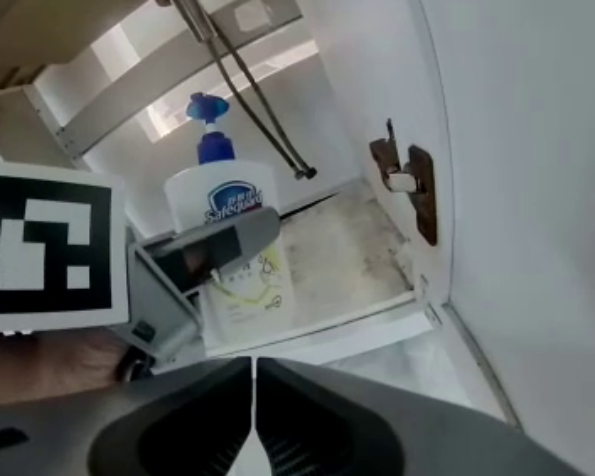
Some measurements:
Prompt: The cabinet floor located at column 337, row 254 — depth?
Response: 13.0 inches

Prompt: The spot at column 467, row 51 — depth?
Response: 2.5 inches

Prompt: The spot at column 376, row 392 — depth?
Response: 3.0 inches

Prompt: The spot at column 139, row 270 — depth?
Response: 3.8 inches

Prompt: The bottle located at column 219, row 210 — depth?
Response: 7.0 inches

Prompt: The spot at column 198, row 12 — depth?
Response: 10.5 inches

